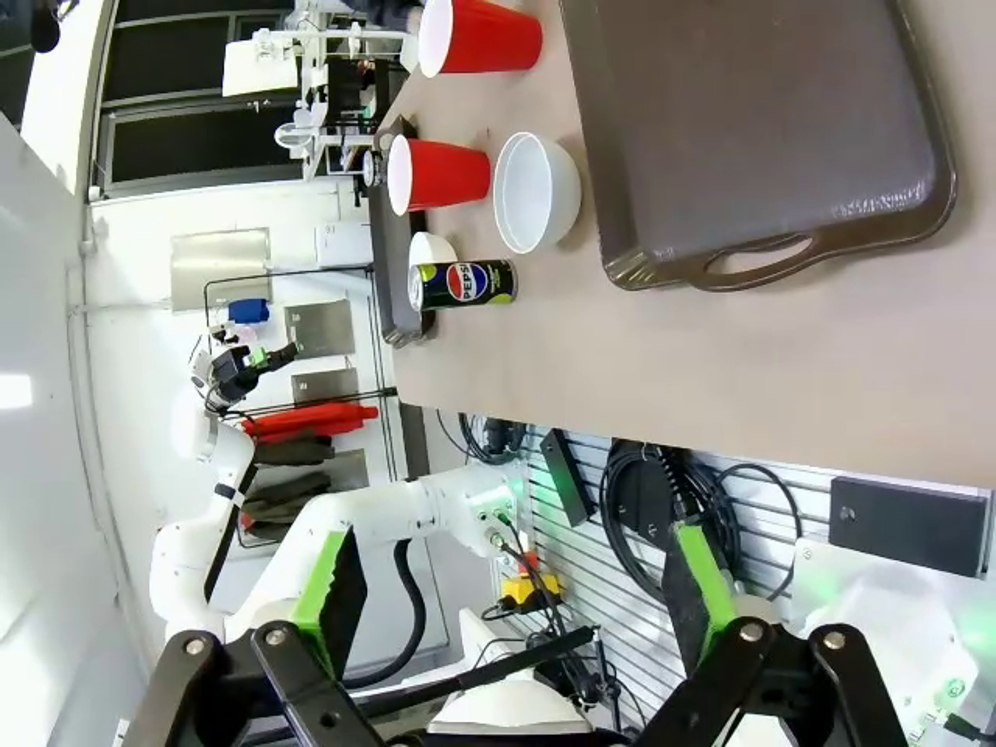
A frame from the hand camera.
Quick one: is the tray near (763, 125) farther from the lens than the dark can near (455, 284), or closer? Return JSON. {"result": "closer"}
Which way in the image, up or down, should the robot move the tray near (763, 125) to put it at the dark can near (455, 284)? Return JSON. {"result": "down"}
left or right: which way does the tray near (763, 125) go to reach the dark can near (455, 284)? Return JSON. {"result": "left"}
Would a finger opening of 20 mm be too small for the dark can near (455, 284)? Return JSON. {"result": true}
